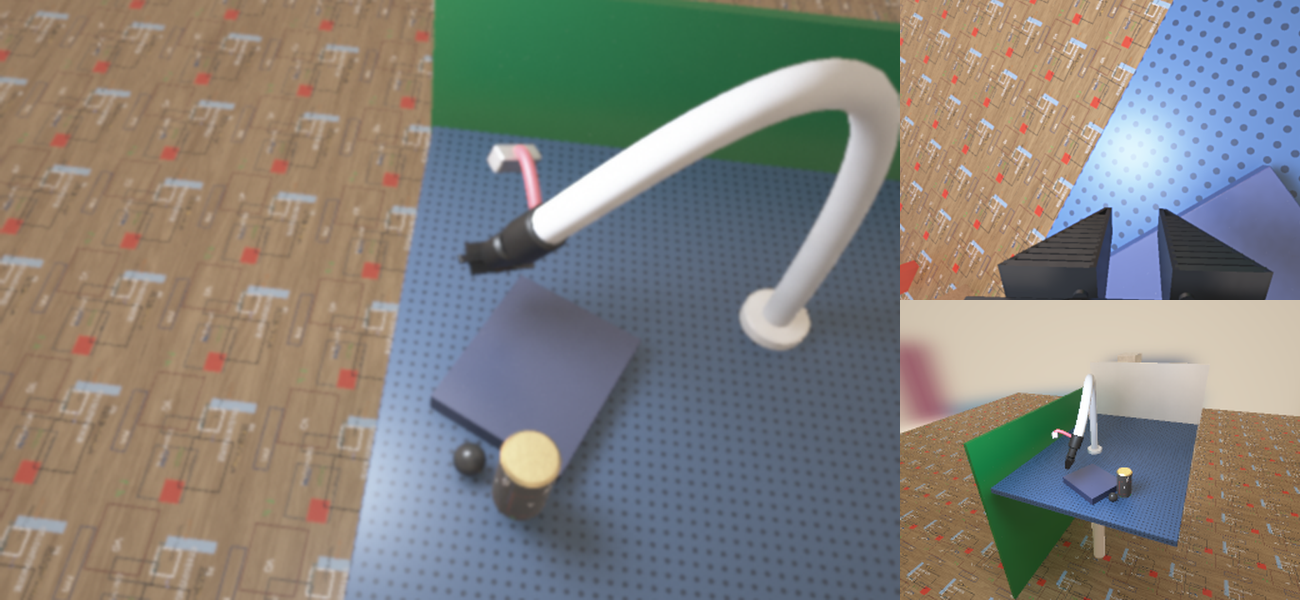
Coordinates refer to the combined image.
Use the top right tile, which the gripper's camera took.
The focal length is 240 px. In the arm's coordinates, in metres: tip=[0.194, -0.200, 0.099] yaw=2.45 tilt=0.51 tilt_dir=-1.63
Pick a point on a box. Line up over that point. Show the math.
Box: pixel (1296, 280)
Where the gripper would land: (1173, 190)
Offset right in the image ≈ 0.102 m
Offset up in the image ≈ -0.059 m
Image right, in the arm's axes = (cos(yaw), sin(yaw)) = (cos(2.45), sin(2.45)) = (-0.770, 0.638)
Image up, in the arm's axes = (-sin(yaw), cos(yaw)) = (-0.638, -0.770)
Move = offset right × image right + offset up × image up = 0.102 × (-0.770, 0.638) + (-0.059) × (-0.638, -0.770) = (-0.041, 0.111) m
New position = tip + move = (0.194, -0.200) + (-0.041, 0.111) = (0.153, -0.089) m
Length of the move = √((-0.041)² + 0.111²) = 0.118 m
Lined up before the move (within 0.02 m)? 0.118 ≥ 0.02, so no
